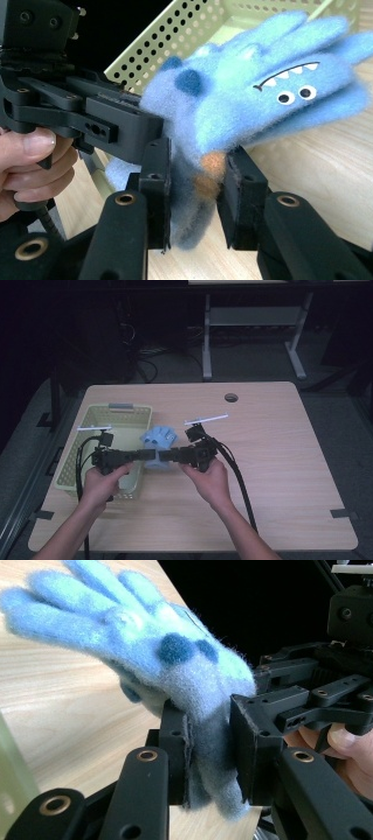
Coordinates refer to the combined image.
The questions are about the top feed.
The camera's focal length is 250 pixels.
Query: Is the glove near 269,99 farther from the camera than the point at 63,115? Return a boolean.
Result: False
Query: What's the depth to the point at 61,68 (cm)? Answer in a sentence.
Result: From the viewpoint of this photo, the point at 61,68 is 16.5 cm away.
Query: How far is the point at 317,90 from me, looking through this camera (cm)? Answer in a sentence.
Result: In camera coordinates, the point at 317,90 has a depth of 8.3 cm.
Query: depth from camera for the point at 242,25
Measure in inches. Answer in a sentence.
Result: The range from the camera to the point at 242,25 is 14.8 in.
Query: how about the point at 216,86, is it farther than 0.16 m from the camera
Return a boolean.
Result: False
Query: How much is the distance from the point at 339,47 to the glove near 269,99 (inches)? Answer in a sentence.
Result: The real-world distance between the point at 339,47 and the glove near 269,99 is approximately 1.6 in.
